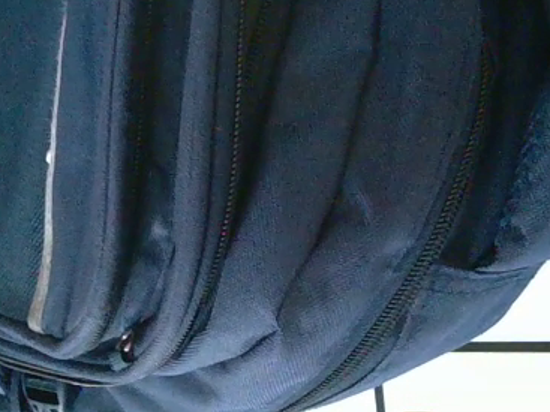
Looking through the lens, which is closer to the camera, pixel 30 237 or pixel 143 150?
pixel 143 150

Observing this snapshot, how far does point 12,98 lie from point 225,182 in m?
0.122

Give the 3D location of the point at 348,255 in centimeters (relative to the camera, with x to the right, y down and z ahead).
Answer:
(1.9, 1.3, 15.9)

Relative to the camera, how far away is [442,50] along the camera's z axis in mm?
155

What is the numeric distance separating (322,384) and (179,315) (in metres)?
0.047

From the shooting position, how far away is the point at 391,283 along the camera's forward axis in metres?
0.158

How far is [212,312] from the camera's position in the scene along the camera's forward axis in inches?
6.44

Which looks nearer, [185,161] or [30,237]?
[185,161]

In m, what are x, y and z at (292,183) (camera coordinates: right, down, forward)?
(0.005, -0.006, 0.161)

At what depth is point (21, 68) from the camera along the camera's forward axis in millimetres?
224

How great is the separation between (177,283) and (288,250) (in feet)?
0.102

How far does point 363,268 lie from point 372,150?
3.2 cm

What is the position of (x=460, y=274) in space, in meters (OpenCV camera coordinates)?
(0.053, 0.020, 0.171)

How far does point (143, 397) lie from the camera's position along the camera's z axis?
22.5cm

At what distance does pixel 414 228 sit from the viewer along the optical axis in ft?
0.505

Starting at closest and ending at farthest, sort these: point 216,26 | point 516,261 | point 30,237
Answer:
point 216,26
point 516,261
point 30,237

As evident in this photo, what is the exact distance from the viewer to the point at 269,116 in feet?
0.537

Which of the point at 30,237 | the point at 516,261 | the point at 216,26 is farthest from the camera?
the point at 30,237

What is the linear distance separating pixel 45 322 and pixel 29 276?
28 millimetres

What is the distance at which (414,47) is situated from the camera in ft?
0.516

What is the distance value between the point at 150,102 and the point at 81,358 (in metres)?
0.093

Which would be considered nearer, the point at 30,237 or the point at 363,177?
the point at 363,177

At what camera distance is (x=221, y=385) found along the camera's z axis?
7.25 inches
